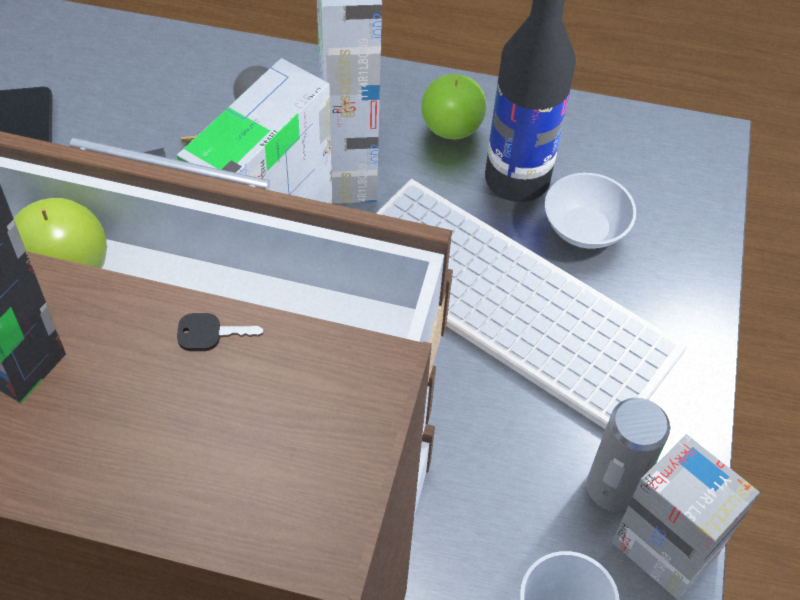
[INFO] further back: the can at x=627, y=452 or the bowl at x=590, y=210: The bowl
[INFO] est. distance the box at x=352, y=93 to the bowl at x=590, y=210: 317 mm
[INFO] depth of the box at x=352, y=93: 1175 mm
